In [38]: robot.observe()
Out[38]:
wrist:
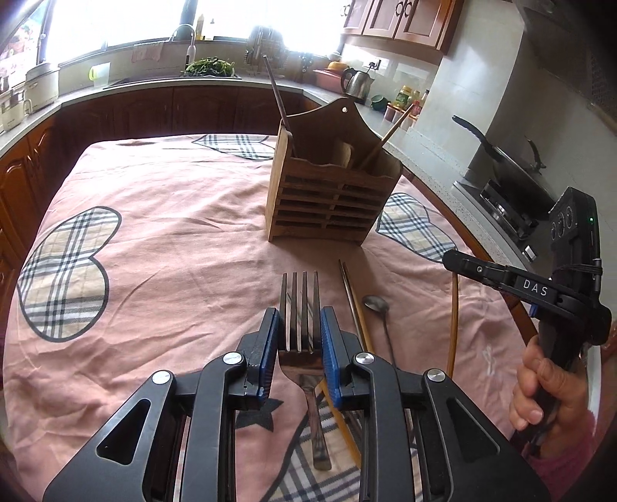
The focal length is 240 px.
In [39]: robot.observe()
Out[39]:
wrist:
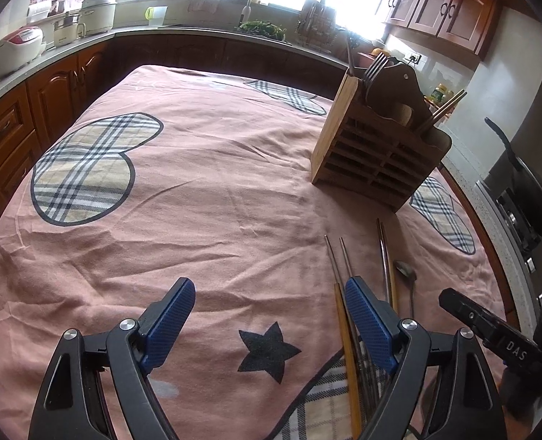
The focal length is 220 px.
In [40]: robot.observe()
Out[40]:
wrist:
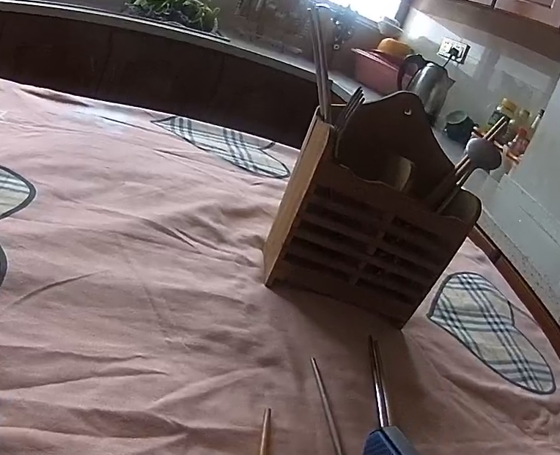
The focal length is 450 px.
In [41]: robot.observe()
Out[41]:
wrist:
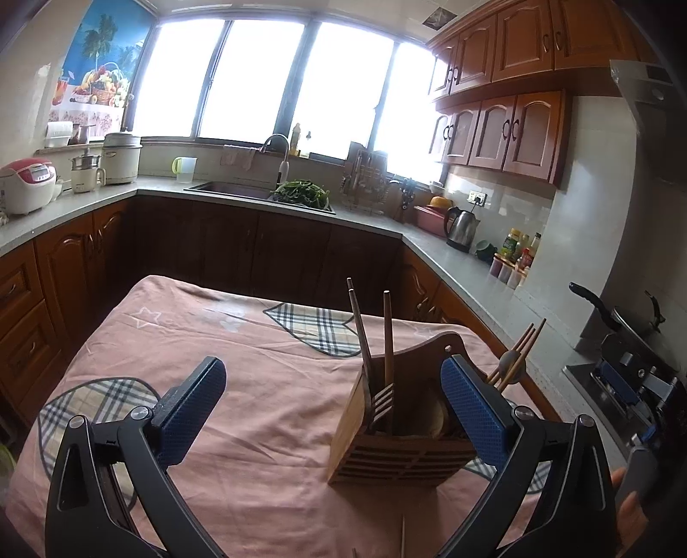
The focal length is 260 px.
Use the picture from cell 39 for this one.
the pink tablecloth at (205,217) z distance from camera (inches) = 7.6
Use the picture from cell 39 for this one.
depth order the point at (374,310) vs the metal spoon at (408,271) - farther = metal spoon at (408,271)
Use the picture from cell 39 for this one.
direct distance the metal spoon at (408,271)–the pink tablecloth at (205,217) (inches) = 9.0
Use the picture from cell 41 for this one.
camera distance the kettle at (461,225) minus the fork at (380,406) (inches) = 45.8
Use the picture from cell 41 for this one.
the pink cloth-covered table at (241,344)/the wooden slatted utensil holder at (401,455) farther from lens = pink cloth-covered table
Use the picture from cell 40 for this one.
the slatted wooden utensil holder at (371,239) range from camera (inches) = 14.2
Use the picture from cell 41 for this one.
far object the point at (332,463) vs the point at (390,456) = point at (332,463)
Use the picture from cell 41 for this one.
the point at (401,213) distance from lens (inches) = 64.3
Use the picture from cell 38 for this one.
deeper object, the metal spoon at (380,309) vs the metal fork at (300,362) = metal spoon
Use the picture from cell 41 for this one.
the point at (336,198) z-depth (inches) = 66.2
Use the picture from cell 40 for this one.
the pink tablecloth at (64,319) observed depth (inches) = 9.6
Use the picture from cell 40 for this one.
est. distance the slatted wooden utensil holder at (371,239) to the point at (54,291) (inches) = 9.5
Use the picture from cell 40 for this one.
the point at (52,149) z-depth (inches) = 16.6
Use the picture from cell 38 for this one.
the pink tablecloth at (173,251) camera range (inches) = 9.9
